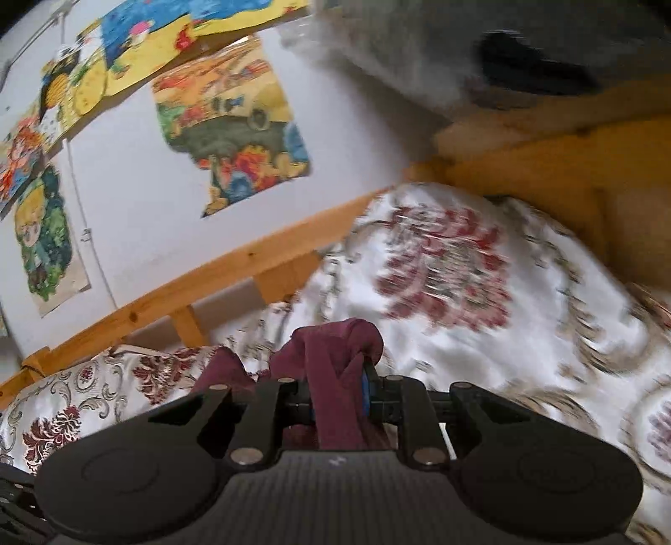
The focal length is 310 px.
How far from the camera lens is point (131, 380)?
48.2cm

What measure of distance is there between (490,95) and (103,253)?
76.5 cm

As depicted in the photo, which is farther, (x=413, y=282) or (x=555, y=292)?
(x=413, y=282)

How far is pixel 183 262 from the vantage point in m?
0.583

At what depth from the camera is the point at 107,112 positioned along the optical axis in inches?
19.09

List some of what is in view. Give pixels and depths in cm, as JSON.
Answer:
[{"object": "bedspread", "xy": [482, 294], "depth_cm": 27.8}]

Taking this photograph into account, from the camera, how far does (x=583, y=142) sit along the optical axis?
18.4 cm

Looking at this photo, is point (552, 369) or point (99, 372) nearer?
point (552, 369)

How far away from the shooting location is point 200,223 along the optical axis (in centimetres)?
57.1

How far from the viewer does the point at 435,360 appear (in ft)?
0.820

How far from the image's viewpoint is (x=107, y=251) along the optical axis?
0.560m

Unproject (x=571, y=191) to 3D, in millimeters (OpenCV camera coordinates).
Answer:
(225, -98, 230)

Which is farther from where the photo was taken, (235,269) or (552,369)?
(235,269)

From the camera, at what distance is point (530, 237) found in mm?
290

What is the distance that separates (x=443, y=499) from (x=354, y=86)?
2.184 feet

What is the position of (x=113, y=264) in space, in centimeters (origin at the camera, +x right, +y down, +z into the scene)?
(-51.2, -6.2, 56.8)

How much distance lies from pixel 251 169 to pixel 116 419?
54.0 centimetres

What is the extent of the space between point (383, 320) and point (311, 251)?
0.869 feet
